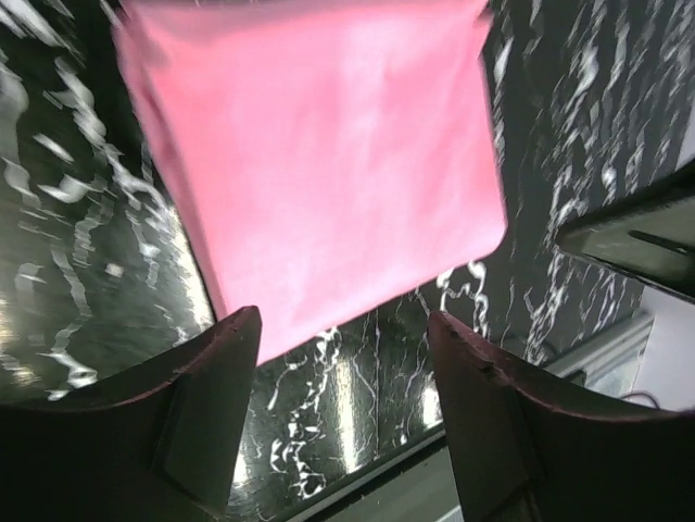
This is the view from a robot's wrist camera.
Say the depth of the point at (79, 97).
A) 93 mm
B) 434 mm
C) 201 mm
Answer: C
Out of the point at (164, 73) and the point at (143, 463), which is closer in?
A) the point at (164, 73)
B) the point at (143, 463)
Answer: B
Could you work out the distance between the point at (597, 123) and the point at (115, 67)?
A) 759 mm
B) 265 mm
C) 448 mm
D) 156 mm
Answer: C
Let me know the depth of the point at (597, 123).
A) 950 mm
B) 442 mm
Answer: B
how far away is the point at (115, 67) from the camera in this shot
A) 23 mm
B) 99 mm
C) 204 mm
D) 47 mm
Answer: C
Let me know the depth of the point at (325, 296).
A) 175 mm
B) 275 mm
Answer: B
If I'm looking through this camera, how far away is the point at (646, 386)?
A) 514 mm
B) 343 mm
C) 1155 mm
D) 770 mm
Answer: D
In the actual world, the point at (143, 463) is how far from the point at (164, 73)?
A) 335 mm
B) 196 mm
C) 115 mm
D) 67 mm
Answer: B
